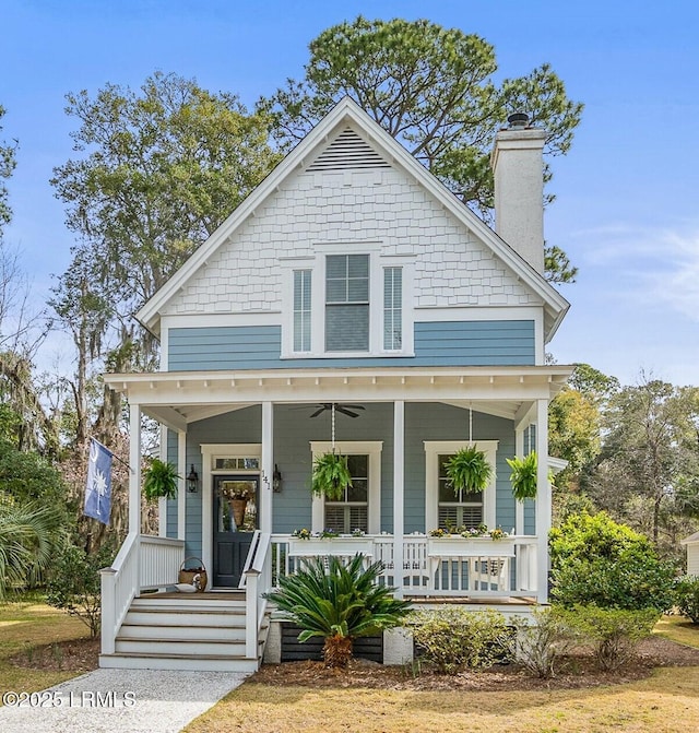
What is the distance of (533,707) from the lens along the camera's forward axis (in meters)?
8.32

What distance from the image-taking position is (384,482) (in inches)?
545

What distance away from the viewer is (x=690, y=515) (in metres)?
23.7

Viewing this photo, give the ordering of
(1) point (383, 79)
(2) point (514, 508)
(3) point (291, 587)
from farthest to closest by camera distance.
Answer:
(1) point (383, 79), (2) point (514, 508), (3) point (291, 587)

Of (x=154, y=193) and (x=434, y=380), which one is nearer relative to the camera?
(x=434, y=380)

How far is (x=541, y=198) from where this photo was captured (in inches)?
599

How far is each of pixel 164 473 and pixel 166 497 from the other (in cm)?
62

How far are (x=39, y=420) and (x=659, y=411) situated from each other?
72.1 ft

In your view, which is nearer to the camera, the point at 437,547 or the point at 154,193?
the point at 437,547

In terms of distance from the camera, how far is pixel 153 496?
13.2 meters

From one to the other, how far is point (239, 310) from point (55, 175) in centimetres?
1620

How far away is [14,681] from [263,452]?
4.10 m

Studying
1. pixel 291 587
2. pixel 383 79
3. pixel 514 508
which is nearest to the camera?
pixel 291 587

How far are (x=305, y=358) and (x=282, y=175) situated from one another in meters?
3.00

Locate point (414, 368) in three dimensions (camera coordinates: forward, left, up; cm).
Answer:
(1169, -87, -3)

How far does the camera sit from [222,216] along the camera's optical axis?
2611 cm

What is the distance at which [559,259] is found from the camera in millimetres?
24719

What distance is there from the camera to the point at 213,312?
46.0 ft

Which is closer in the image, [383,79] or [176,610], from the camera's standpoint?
[176,610]

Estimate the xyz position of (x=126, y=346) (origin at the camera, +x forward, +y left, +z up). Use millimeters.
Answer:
(25984, 6624, 583)

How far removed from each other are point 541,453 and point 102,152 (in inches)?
809

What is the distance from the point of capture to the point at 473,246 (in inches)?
539

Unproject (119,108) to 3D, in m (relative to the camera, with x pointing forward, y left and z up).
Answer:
(27.52, 7.22, 8.09)
